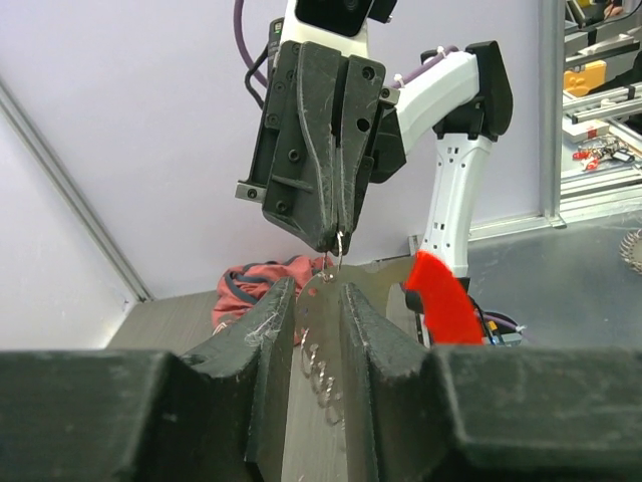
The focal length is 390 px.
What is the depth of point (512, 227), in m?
0.811
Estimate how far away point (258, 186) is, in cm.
23.8
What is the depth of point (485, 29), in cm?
64.8
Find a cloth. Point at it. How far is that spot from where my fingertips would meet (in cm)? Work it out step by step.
Where the fingertips would meet: at (315, 287), depth ≈ 14.9 cm
Cloth: at (244, 285), depth ≈ 82.5 cm
Ahead = object depth - fingertip depth = 82.5 - 14.9 = 67.6 cm
Right of the fingertips ≈ -15.9 cm
Down from the fingertips ≈ 7.3 cm
Distance = sqrt(ahead^2 + right^2 + down^2) = sqrt(67.6^2 + (-15.9)^2 + 7.3^2) = 69.8 cm
